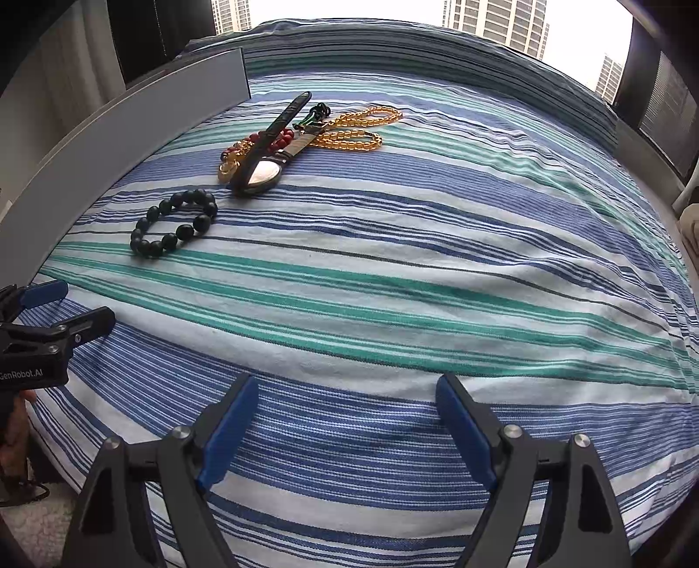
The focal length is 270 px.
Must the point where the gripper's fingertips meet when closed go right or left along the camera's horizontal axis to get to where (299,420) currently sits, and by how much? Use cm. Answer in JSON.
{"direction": "left", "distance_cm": 2.2}

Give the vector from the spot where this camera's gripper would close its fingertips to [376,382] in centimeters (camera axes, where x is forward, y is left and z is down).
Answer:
(-1.4, -1.2, 0.0)

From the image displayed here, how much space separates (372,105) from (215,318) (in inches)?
12.12

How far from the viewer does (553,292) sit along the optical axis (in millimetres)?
138

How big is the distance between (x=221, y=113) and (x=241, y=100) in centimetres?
4.4

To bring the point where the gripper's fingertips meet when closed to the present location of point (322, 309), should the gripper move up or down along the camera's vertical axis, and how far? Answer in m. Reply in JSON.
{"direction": "up", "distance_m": 0.031}

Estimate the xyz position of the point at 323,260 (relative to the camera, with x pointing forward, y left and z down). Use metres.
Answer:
(0.148, 0.013, -0.022)

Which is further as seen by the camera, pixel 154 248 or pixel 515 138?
pixel 515 138

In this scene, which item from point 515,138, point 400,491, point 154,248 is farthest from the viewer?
point 515,138

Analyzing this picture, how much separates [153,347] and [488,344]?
7.05 inches

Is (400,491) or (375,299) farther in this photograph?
(375,299)

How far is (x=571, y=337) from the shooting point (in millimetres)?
121

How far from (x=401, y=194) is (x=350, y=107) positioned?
0.188 meters

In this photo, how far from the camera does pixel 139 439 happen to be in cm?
9.3

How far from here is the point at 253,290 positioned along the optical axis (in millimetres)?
138

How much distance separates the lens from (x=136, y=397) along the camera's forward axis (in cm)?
10.4

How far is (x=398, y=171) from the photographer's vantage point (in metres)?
0.194

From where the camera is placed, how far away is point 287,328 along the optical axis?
12.7 centimetres

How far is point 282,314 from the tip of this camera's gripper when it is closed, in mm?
44

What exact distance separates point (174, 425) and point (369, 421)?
3.71 inches

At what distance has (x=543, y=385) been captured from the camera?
0.356 feet

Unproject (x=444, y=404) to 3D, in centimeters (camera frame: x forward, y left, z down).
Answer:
(9.9, -4.0, 4.3)

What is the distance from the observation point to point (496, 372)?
0.116m

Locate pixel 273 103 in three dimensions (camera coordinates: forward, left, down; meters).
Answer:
(0.291, 0.103, -0.273)

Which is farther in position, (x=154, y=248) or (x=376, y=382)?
(x=154, y=248)

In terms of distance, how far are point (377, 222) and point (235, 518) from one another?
179 mm

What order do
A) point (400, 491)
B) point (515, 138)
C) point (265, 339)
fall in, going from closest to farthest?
point (400, 491)
point (265, 339)
point (515, 138)
